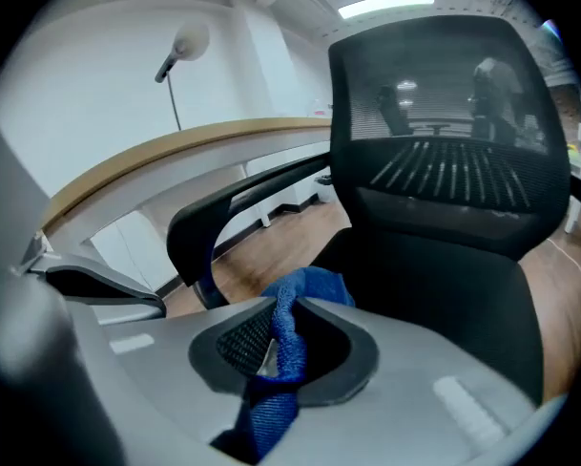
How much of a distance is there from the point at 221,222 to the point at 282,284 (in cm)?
10.1

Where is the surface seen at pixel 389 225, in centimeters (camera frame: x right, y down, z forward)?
(24.0, -1.5, 30.8)

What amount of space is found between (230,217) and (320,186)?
1.586 m

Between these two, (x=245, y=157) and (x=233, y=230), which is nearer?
(x=245, y=157)

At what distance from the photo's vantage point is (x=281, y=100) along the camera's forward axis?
108.6cm

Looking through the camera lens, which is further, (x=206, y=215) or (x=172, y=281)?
(x=172, y=281)

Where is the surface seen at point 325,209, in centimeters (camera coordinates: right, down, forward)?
(38.7, -25.5, 153.2)

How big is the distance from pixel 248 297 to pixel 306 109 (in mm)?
2268

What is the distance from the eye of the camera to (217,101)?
0.895 meters

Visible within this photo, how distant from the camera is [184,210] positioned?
0.133 metres

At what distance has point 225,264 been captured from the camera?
43.79 inches

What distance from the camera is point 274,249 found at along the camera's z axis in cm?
114.7

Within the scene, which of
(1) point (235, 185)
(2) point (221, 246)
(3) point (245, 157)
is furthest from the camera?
(2) point (221, 246)

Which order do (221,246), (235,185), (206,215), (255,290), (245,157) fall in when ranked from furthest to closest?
(221,246) → (255,290) → (245,157) → (235,185) → (206,215)

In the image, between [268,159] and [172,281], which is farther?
[268,159]

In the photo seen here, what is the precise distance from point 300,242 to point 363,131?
968 millimetres

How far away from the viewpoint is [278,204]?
1658mm

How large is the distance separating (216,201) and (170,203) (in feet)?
3.493

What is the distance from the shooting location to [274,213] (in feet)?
5.359

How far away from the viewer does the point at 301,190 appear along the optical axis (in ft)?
5.054

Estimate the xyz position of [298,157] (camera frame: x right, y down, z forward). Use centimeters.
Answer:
(8.2, -80.2, 140.2)

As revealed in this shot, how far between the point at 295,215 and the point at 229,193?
143.4 centimetres

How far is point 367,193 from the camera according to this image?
281 millimetres
